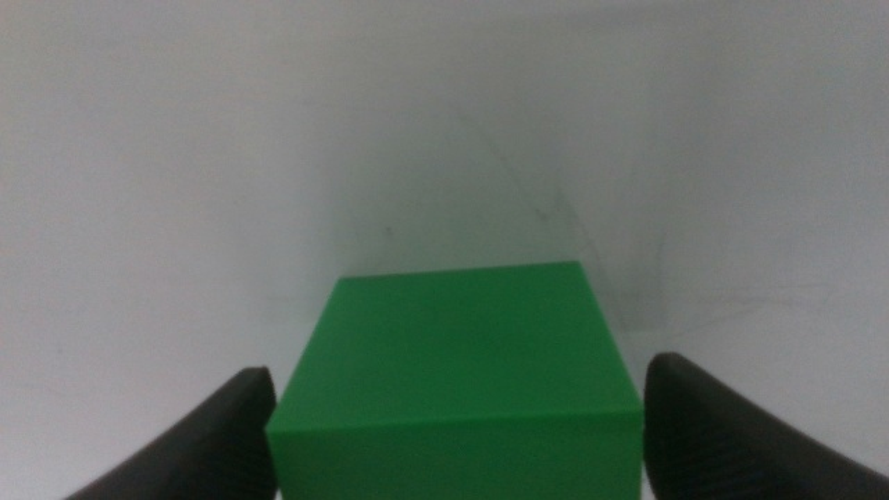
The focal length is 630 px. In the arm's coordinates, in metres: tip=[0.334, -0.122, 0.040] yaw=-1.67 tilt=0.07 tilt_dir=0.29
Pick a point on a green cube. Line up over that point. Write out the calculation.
Green cube: at (461, 375)
Where the gripper would land: (471, 404)
Error right in the image ≈ -0.001 m
Error up in the image ≈ 0.014 m
Image right, in the arm's axes = (cos(yaw), sin(yaw)) = (cos(-1.67), sin(-1.67)) = (-0.099, -0.995)
Image up, in the arm's axes = (-sin(yaw), cos(yaw)) = (0.995, -0.099)
Move = error right × image right + error up × image up = -0.001 × (-0.099, -0.995) + 0.014 × (0.995, -0.099) = (0.014, 0.000) m
Goal = tip + move = (0.334, -0.122) + (0.014, 0.000) = (0.348, -0.122) m
Length of the move = √(0.014² + 0.000²) = 0.014 m
Lined up before the move (within 0.02 m)? 0.014 < 0.02, so yes
